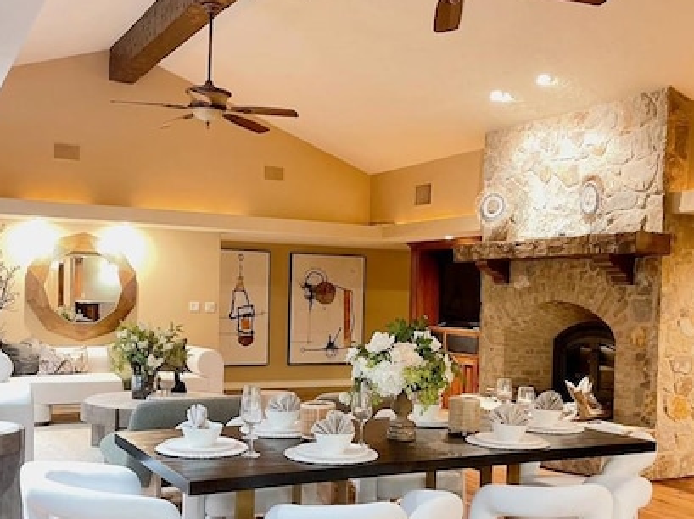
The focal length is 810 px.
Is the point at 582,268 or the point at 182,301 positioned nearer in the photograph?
the point at 582,268

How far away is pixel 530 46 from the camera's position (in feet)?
20.4

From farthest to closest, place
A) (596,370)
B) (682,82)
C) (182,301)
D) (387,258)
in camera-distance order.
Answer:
(387,258) > (182,301) > (596,370) > (682,82)

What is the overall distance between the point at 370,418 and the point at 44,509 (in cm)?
138

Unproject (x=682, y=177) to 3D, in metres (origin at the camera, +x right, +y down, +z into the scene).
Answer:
(2.53, -0.62, 6.21)

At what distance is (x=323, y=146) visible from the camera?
33.3 feet

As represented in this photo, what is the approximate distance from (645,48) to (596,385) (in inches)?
121

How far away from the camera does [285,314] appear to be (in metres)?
10.6

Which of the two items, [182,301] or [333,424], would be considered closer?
[333,424]

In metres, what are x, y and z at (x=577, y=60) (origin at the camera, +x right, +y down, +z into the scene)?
(1.72, -1.48, 6.19)

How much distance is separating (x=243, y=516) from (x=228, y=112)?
3.69 m

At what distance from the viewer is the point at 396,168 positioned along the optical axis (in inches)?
394

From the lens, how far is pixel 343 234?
9879mm

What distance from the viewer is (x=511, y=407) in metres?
3.45

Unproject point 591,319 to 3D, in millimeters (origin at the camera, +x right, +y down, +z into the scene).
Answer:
(2285, 567, 7606)

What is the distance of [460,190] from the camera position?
8825mm

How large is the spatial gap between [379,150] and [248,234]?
1.83m

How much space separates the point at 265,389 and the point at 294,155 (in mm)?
2947

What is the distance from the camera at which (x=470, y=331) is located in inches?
363

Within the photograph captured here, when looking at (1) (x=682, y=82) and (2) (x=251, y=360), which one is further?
(2) (x=251, y=360)

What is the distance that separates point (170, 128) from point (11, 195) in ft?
6.21

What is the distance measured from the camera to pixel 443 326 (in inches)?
385

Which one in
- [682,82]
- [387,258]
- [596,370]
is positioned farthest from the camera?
[387,258]
